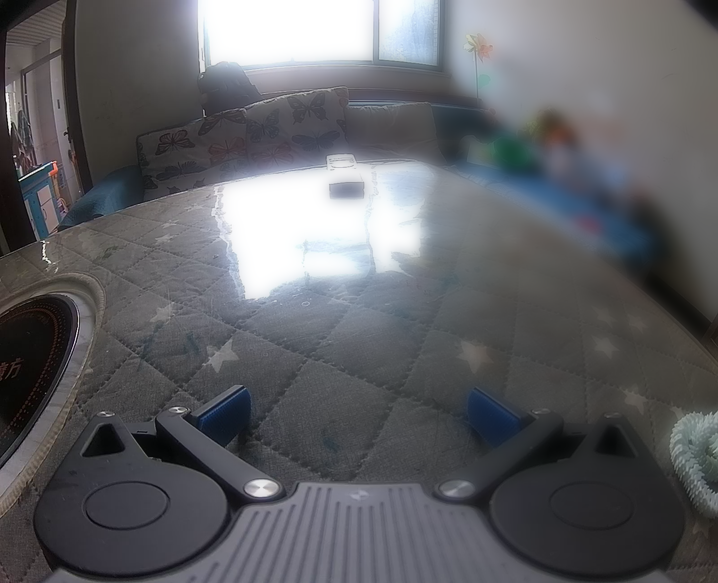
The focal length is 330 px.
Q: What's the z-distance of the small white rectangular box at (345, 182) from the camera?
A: about 412 mm
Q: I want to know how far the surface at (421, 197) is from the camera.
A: about 409 mm
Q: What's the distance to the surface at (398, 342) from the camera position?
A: about 199 mm
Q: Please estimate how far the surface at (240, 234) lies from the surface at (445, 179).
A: about 331 mm
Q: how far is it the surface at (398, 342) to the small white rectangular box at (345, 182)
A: about 284 mm
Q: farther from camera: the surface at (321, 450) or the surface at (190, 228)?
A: the surface at (190, 228)
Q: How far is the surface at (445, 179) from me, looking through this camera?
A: about 486 mm
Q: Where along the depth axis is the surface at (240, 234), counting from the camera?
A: about 322 mm
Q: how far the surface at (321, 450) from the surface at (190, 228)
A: about 303 mm
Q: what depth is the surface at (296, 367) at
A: about 183 mm
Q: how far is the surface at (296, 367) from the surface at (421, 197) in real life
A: about 308 mm
